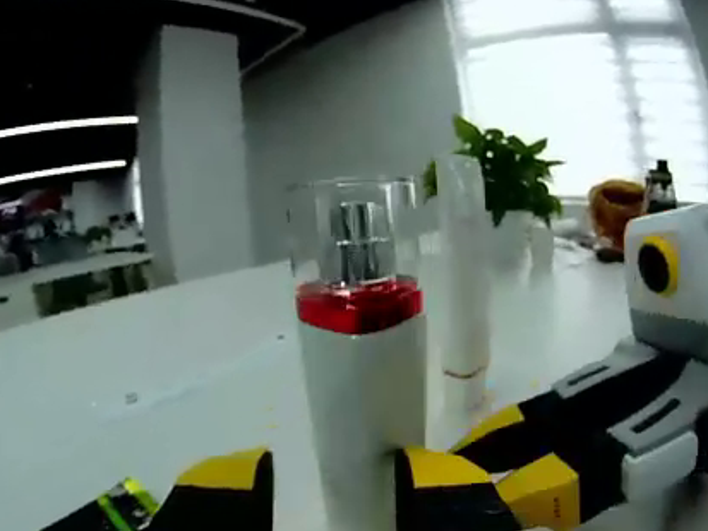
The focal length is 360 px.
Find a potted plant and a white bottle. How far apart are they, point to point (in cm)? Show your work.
Potted plant: pixel (515, 165), depth ≈ 75.1 cm
White bottle: pixel (354, 245), depth ≈ 10.8 cm
Difference in the image plane ≈ 52.5 cm
Depth difference = 75.1 - 10.8 = 64.3 cm
Straight-line distance = √(difference in the image plane² + depth difference²) = √(52.5² + 64.3²) = 83.0 cm
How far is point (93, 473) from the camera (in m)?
0.191
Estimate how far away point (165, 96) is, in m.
2.241
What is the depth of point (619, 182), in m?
0.782
